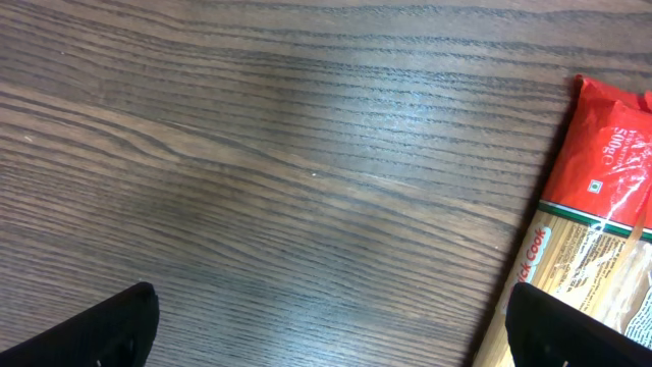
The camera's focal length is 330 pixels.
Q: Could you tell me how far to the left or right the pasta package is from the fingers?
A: right 13.0 centimeters
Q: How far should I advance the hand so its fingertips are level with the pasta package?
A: 6.2 centimeters
